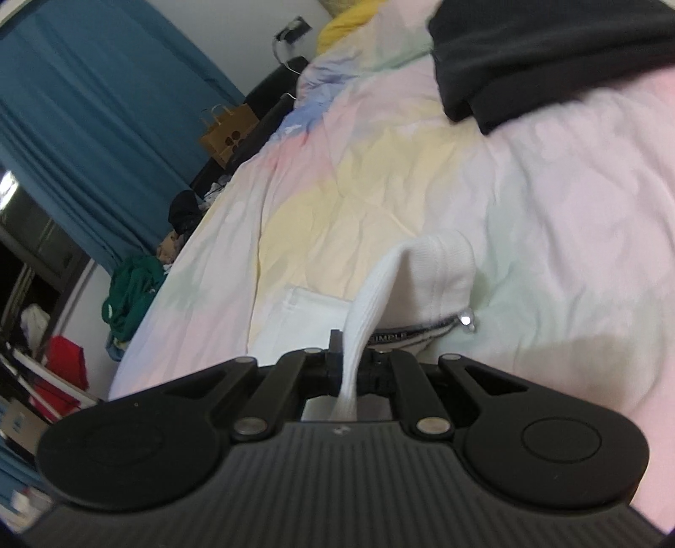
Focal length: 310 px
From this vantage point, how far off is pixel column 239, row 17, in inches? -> 52.4 inches
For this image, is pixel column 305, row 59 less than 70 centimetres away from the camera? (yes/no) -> No
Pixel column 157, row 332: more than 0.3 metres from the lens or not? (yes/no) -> Yes
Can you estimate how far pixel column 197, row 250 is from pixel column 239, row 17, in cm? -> 164.7 centimetres
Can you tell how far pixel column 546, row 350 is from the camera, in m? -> 0.146 metres
